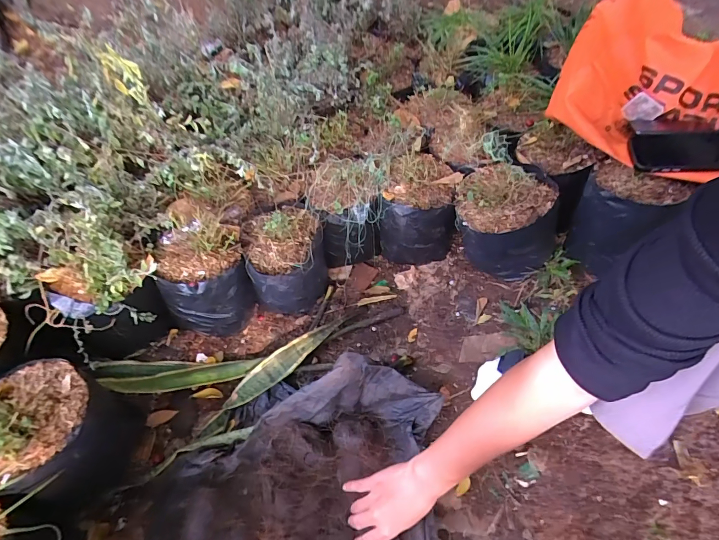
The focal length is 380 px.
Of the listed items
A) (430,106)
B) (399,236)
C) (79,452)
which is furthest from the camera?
(430,106)

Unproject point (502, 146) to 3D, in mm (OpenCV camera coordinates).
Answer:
(252, -217, 658)

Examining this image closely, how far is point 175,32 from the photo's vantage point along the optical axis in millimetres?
767

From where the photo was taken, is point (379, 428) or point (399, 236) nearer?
point (379, 428)

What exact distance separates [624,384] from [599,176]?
43.3cm

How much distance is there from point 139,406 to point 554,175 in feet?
2.557

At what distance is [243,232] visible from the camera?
2.174 feet

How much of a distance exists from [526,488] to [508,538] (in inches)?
2.66

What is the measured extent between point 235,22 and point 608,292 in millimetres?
1149

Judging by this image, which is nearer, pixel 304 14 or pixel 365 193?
pixel 365 193

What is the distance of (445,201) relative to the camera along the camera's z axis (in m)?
0.642

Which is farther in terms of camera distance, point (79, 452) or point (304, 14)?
point (304, 14)

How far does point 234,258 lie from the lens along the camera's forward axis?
2.051ft

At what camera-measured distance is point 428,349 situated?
673mm

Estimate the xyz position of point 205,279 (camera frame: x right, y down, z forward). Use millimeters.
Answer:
(-246, 14, 597)

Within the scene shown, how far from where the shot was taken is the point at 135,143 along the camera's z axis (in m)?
0.701

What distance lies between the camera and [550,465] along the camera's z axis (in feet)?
1.747

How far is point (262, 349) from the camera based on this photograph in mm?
694

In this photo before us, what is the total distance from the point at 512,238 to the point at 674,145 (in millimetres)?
267

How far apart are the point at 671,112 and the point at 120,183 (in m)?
0.928

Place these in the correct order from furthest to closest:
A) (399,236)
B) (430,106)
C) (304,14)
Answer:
(304,14) > (430,106) > (399,236)

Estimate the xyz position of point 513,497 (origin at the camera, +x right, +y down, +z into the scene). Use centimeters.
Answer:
(21.5, 31.6, 52.3)

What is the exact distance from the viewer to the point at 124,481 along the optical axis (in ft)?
1.772
